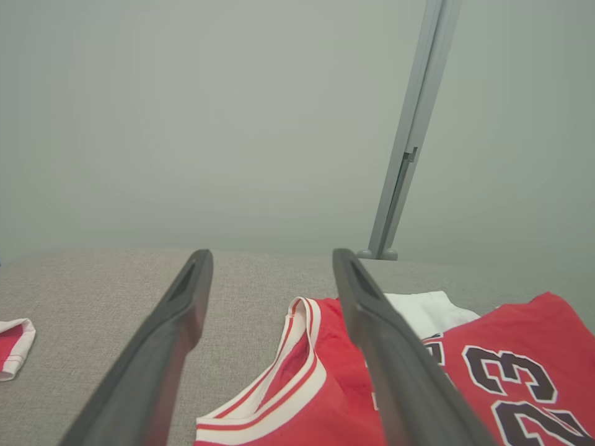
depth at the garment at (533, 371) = 243 mm.
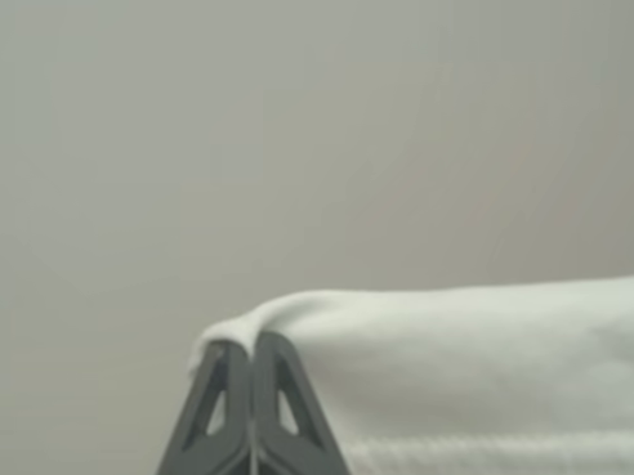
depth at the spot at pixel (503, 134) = 344 mm.
